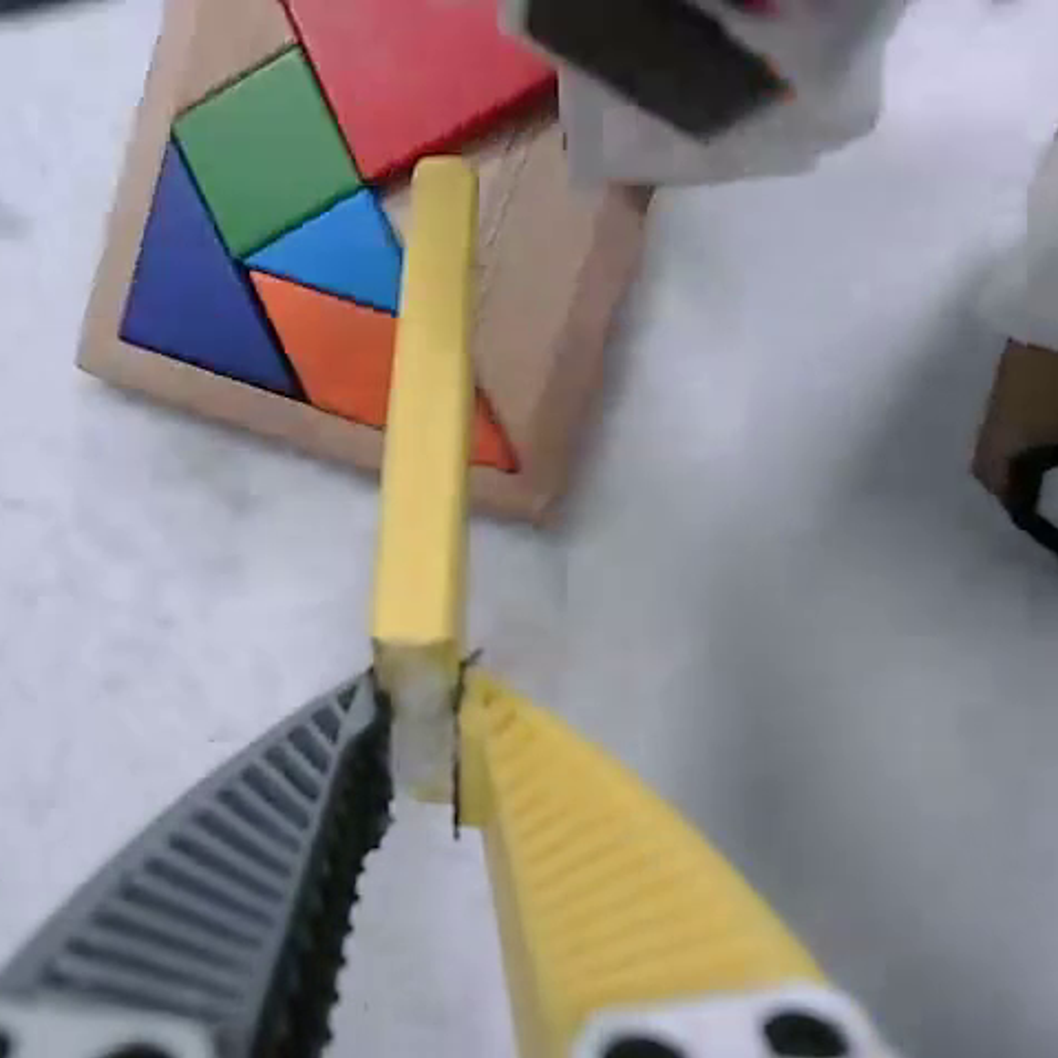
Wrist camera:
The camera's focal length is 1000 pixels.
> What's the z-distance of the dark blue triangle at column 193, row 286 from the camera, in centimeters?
About 24.0 cm
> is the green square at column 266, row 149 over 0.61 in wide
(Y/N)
Y
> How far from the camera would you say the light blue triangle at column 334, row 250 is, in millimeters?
About 232 mm
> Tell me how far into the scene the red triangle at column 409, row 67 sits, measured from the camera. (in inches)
About 8.7 in
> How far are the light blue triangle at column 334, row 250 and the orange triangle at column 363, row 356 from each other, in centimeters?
About 2.5 cm
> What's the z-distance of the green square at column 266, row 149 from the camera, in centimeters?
About 23.4 cm
